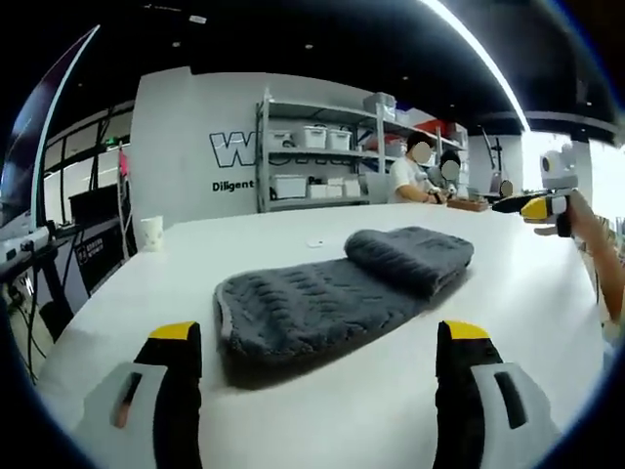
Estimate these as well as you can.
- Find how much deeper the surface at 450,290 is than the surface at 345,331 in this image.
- 3.0 inches
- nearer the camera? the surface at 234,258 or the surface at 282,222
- The surface at 234,258
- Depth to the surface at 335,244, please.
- 18.2 inches
